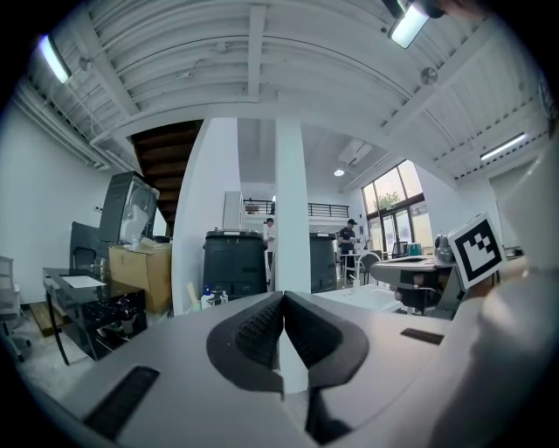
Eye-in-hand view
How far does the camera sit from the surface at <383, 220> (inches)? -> 201.7 in
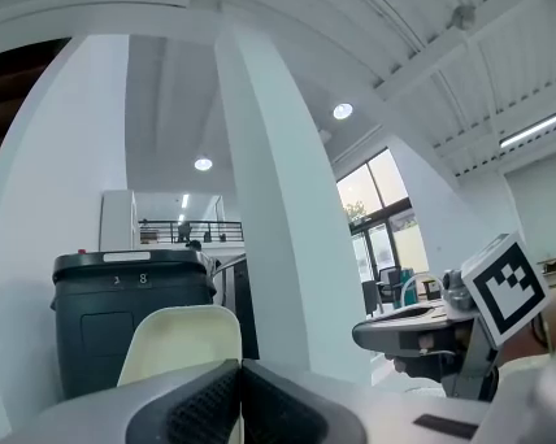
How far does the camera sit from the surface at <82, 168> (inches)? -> 34.2 in
